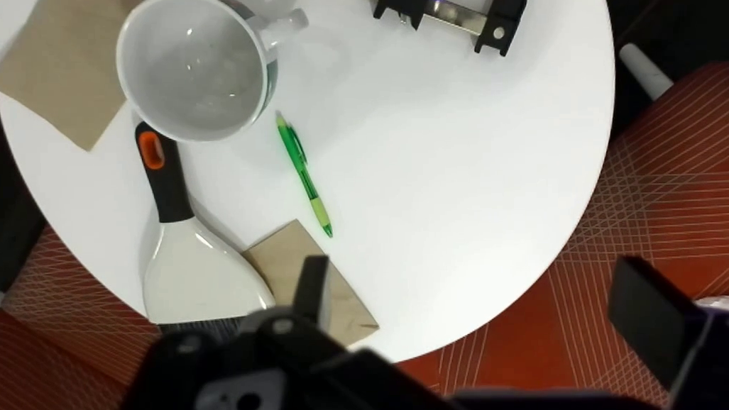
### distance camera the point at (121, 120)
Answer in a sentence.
It's 52.6 cm away.

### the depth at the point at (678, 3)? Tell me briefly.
About 110.3 cm from the camera.

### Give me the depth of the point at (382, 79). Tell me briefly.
Looks like 49.8 cm.

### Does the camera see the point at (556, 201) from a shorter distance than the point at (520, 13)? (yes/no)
no

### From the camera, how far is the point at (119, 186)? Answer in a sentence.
It's about 55.5 cm away.

